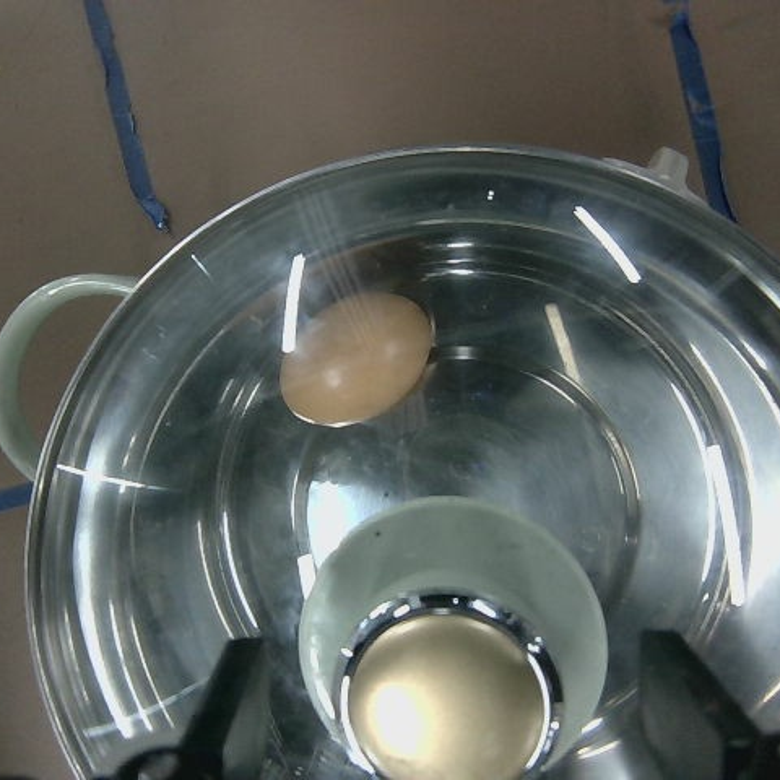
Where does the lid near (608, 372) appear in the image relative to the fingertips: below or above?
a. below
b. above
b. above
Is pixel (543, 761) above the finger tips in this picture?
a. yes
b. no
b. no
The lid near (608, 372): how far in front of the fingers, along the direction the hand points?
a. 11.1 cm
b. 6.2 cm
a. 11.1 cm
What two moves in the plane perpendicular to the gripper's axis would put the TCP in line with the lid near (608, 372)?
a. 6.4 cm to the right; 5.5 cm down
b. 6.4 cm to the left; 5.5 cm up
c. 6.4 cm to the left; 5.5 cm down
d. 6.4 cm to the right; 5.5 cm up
d. 6.4 cm to the right; 5.5 cm up
